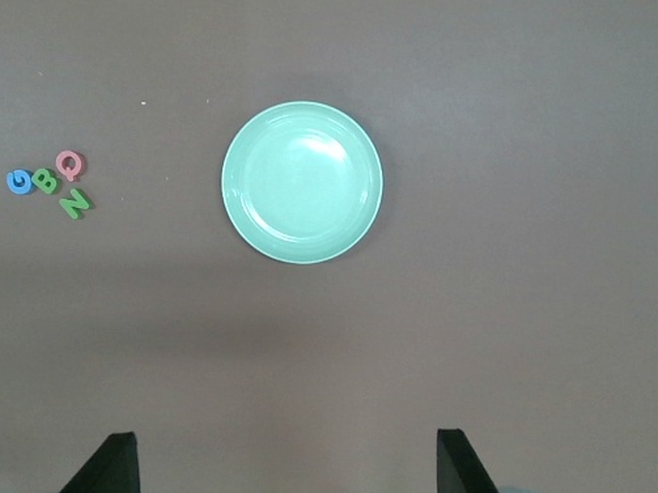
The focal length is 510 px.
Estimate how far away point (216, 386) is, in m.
0.693
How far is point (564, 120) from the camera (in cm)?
62.3
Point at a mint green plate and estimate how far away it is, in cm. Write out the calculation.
Location: (301, 169)
Edge pixels: (302, 102), (302, 263)
Size in the image = 263 - 102 = 161 px
Real size ~ 19.9 cm
Depth = focal length * real size / size in the image = 510 * 19.9 / 161 = 63.0 cm
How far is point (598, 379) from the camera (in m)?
0.675
